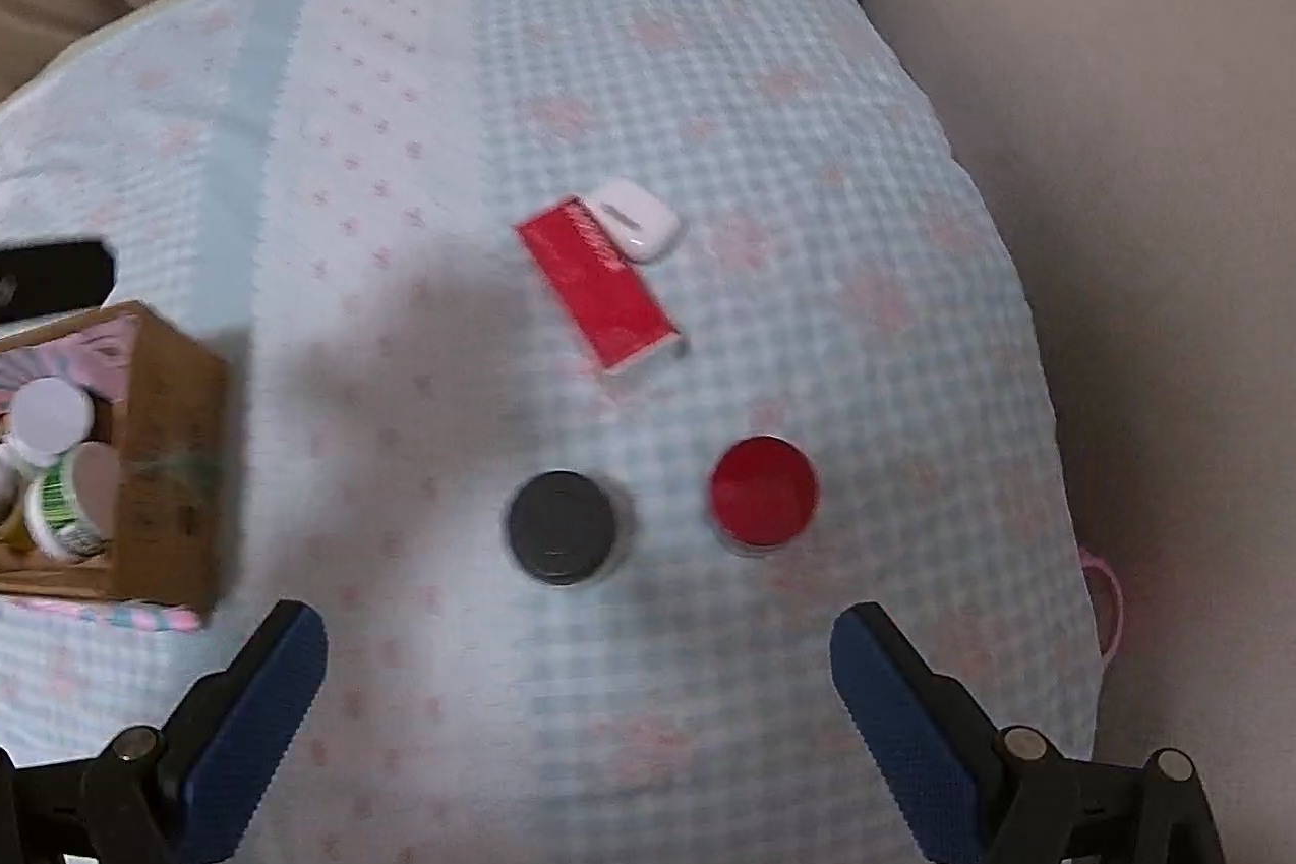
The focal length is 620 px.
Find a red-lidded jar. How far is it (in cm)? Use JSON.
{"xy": [762, 491], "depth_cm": 26.5}
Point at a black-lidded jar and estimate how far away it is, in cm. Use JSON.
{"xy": [560, 525], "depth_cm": 26.8}
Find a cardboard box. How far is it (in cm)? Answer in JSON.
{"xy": [166, 450], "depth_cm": 28.6}
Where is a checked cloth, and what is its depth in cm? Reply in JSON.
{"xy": [774, 72], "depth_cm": 37.1}
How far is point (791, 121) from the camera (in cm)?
35.7
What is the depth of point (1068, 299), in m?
0.393
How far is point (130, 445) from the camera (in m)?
0.256
